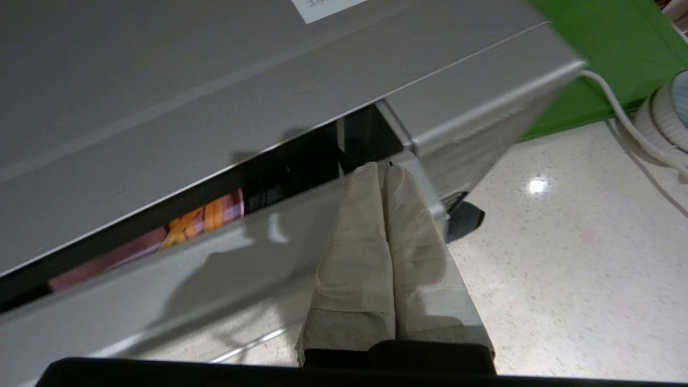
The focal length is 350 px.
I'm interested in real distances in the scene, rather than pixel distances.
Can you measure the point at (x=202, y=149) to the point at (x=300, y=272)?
About 6.9 cm
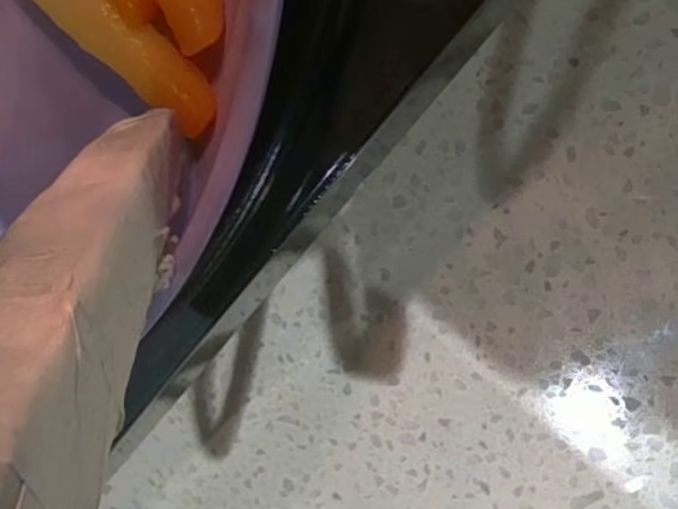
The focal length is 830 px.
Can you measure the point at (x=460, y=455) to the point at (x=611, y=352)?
About 4.8 cm
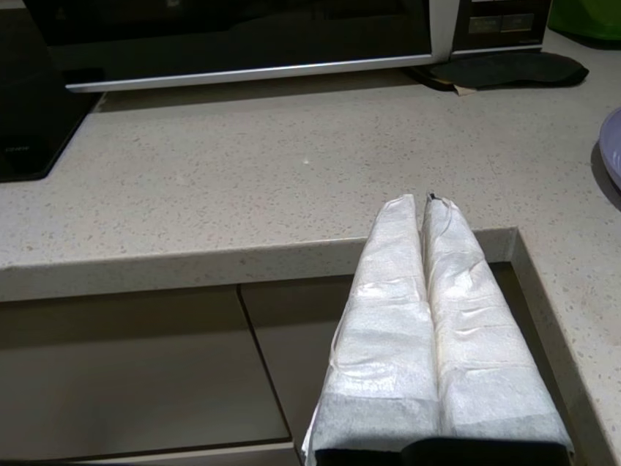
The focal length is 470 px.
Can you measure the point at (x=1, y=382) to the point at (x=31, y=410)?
About 5.3 cm
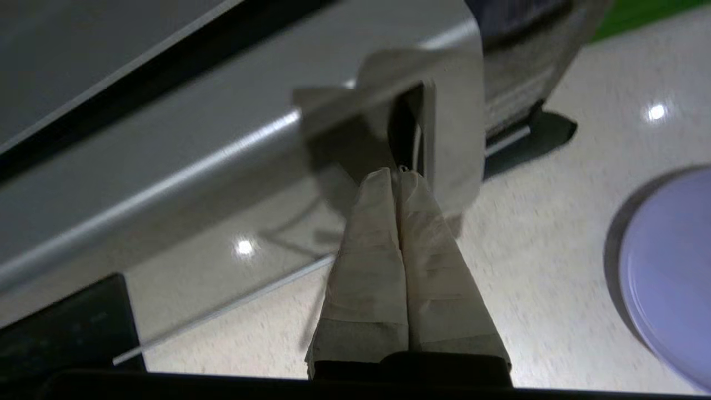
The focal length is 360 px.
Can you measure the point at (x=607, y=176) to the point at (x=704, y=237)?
About 9.3 cm
